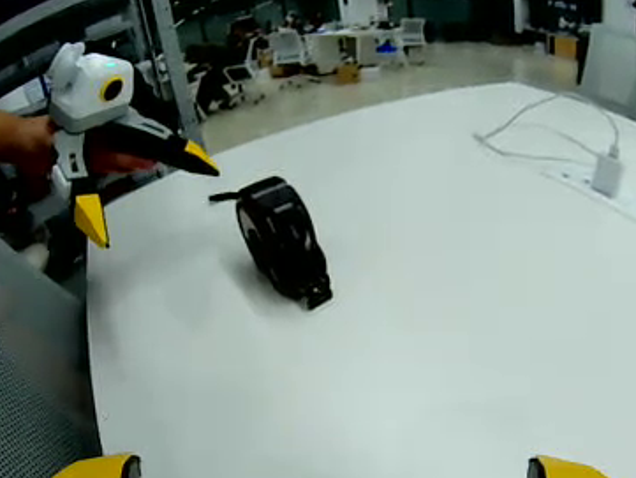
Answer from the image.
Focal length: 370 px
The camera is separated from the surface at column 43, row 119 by 11.2 inches.
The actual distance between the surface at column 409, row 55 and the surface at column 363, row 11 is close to 52.5 inches.
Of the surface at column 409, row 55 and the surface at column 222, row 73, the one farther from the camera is the surface at column 409, row 55.
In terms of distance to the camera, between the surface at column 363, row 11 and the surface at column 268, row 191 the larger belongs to the surface at column 363, row 11.
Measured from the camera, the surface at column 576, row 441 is 6.3 inches away.
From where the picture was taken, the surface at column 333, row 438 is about 7.8 inches away.
